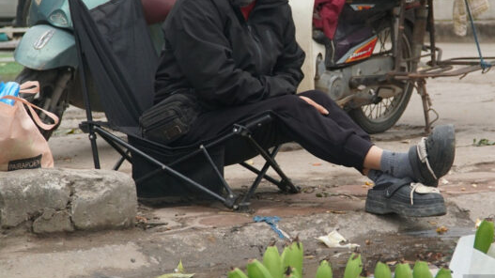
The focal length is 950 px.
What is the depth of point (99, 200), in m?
4.004
